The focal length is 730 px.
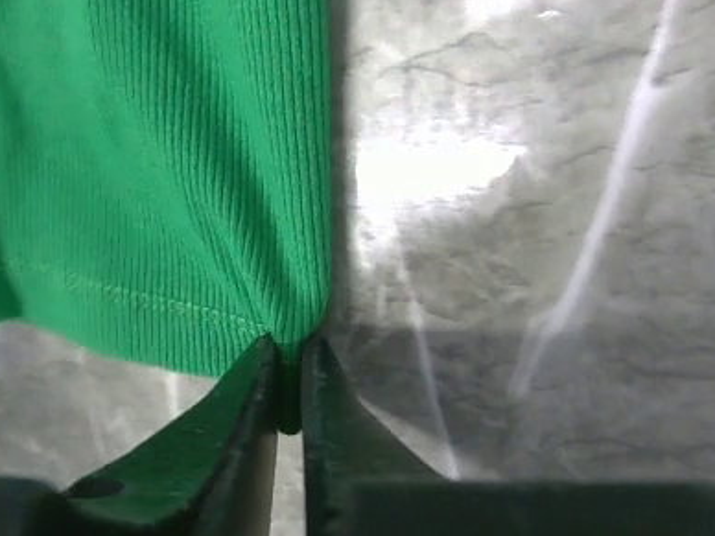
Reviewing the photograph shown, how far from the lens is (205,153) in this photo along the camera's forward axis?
13.7 cm

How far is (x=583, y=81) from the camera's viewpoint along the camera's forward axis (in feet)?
0.338

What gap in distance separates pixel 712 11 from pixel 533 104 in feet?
0.084

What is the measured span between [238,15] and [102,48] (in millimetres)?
34

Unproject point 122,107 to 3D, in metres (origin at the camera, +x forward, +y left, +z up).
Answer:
(0.142, 0.047, 0.032)

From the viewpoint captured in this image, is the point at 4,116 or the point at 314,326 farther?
the point at 4,116

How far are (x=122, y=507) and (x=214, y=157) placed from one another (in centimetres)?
8.3

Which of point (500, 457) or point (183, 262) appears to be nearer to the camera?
point (500, 457)

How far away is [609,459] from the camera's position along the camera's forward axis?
12.4 cm

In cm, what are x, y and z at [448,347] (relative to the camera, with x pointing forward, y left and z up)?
(13.3, -1.6, -1.4)

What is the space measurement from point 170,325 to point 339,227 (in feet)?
0.173

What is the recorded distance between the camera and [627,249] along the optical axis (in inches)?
4.29

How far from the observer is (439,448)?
144mm

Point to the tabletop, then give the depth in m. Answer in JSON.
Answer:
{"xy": [596, 199], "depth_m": 0.109}

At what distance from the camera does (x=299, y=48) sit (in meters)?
0.119

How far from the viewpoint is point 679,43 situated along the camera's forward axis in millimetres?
95

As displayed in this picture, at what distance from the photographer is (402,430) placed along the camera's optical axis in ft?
0.482

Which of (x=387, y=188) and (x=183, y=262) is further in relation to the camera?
(x=183, y=262)
